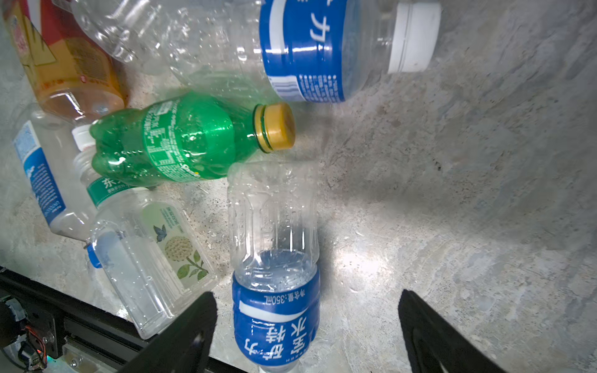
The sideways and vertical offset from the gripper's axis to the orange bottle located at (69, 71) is 20 centimetres to the left and 9 centimetres up.
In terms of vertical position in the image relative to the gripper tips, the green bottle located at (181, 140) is further up.
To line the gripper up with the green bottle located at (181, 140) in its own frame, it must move 5 centimetres up.
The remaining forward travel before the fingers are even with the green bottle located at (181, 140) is 7 centimetres.
